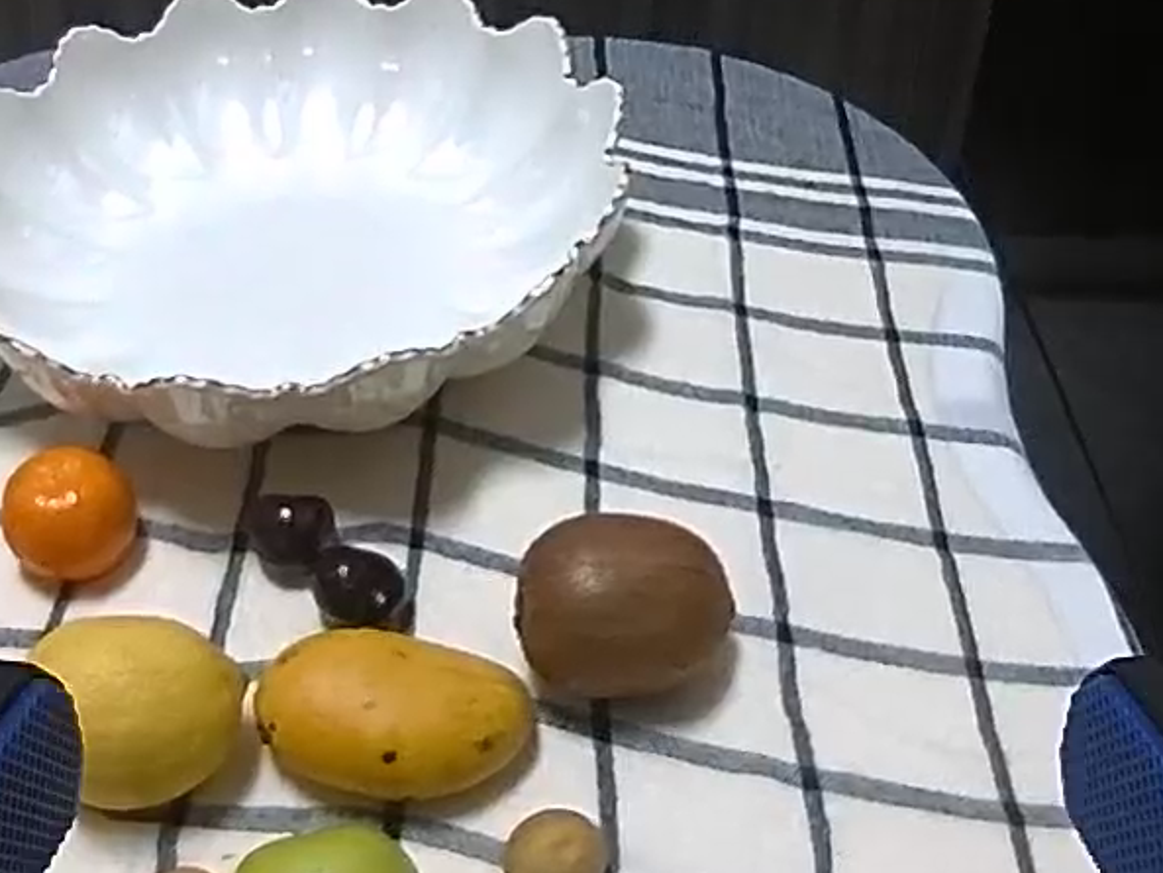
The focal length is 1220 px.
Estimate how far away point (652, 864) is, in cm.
31.0
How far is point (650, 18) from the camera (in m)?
1.069
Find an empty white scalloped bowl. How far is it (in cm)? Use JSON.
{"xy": [279, 224], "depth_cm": 52.8}
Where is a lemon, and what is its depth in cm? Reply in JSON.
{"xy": [155, 709], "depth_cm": 29.0}
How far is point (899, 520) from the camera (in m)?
0.412
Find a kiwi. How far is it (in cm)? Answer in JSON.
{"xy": [622, 601], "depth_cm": 32.9}
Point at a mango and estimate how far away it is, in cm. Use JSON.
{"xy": [397, 715], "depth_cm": 30.8}
